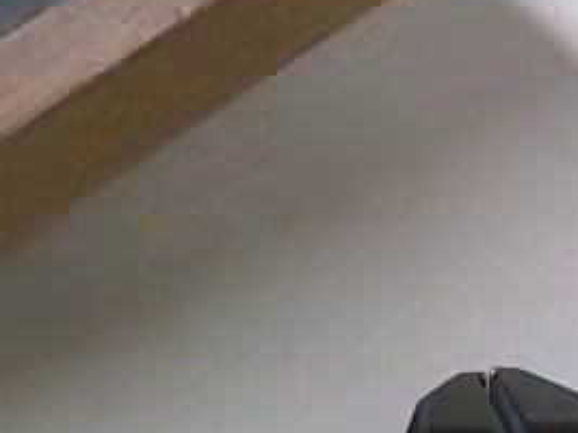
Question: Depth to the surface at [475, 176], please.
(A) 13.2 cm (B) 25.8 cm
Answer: (A) 13.2 cm

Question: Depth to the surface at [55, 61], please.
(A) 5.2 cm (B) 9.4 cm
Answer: (B) 9.4 cm

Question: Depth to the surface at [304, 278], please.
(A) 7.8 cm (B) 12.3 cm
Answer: (B) 12.3 cm

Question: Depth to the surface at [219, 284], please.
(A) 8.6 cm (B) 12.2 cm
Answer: (B) 12.2 cm

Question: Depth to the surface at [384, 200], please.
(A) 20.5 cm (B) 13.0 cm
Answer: (B) 13.0 cm

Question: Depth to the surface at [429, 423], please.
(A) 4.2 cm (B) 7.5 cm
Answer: (B) 7.5 cm

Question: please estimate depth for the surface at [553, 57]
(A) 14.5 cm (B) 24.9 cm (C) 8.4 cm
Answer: (A) 14.5 cm

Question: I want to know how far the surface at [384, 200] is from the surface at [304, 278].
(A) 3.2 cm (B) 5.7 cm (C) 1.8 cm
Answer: (C) 1.8 cm

